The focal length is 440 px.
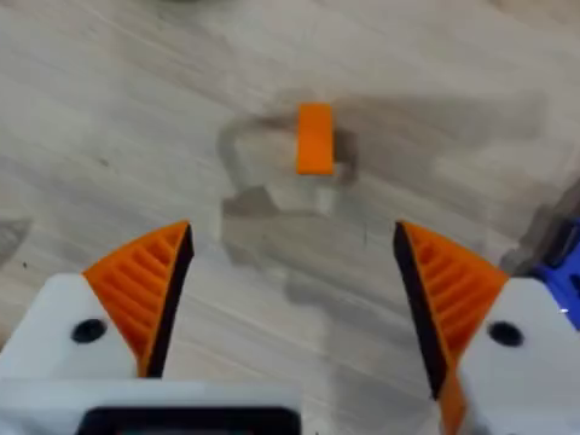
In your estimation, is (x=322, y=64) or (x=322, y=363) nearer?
(x=322, y=64)

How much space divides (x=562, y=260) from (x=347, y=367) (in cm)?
17.4

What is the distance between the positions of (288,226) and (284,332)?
8.7 centimetres

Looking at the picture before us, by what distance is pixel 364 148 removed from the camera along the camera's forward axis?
31.6cm

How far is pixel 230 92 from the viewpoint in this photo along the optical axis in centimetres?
31.2

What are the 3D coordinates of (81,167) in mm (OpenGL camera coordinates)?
(-155, 37, -327)

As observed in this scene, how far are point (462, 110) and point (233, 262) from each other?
0.652 feet

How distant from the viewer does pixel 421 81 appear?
306mm

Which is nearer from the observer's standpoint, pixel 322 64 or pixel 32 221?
pixel 322 64

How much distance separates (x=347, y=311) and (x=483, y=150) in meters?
0.15

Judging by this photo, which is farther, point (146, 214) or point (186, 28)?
point (146, 214)

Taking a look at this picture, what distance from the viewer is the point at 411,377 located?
1.165 feet

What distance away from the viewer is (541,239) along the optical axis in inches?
12.79

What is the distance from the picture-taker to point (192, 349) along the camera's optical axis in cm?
35.7

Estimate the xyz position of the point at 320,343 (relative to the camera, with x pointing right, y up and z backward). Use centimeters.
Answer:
(2.4, -10.0, -35.1)

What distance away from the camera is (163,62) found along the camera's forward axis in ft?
1.01

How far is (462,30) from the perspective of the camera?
0.30m

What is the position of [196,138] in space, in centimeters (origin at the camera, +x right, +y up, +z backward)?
(-6.8, 5.8, -31.9)

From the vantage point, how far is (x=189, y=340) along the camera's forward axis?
0.35m

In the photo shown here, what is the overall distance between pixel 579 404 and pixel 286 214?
0.711 feet

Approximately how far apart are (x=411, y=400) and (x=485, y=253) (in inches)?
5.27
